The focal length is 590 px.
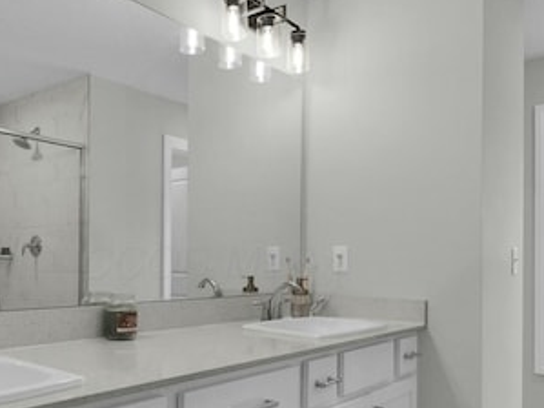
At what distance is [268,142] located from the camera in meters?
2.68

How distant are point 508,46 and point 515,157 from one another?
481 mm

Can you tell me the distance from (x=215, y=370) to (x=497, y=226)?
1638mm

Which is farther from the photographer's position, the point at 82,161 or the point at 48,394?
the point at 82,161

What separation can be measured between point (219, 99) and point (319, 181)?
65 centimetres

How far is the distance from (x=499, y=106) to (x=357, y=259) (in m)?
0.85

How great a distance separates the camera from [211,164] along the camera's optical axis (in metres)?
2.36

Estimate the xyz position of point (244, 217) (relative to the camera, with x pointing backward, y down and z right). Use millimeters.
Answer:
(-2505, 62, -124)

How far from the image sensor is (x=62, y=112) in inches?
68.5

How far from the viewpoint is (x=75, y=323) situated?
1.73 m

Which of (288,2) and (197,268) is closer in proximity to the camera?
(197,268)

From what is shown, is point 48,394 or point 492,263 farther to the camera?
point 492,263

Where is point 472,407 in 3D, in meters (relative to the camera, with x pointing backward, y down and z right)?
(-2.32, 0.79, 0.77)

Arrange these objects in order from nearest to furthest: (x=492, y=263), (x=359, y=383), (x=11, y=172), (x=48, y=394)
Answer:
1. (x=48, y=394)
2. (x=11, y=172)
3. (x=359, y=383)
4. (x=492, y=263)

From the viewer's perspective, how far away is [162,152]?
2112mm

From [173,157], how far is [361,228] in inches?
37.0

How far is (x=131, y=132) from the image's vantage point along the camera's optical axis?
6.53ft

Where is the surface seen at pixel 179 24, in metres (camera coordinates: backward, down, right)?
(-2.17, -0.65, -0.35)

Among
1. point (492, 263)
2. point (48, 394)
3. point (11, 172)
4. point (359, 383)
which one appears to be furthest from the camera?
point (492, 263)

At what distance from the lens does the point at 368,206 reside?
8.67ft

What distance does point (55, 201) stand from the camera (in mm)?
1699

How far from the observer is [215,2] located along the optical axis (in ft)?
7.77

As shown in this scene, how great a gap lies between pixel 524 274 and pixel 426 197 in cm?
162
